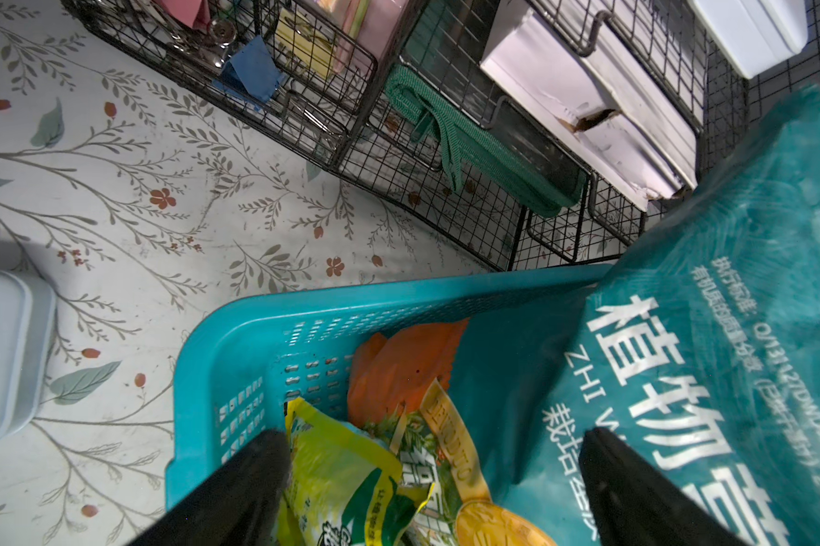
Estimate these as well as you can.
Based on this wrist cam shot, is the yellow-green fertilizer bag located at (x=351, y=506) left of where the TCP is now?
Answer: yes
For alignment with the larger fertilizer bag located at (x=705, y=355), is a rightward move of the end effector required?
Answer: yes
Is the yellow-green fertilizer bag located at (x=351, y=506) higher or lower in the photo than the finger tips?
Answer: lower
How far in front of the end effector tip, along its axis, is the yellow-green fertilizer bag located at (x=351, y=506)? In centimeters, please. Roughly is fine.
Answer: 3 cm
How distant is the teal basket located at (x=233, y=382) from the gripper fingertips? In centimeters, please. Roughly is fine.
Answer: 13 cm
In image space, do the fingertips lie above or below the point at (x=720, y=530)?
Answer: above
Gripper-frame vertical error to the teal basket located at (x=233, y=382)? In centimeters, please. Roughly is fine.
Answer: 4 cm down
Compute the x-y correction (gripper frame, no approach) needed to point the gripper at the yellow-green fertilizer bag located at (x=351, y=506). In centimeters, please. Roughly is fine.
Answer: 4 cm to the left, then 9 cm down
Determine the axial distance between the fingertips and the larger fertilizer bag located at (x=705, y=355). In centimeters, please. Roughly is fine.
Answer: 3 cm
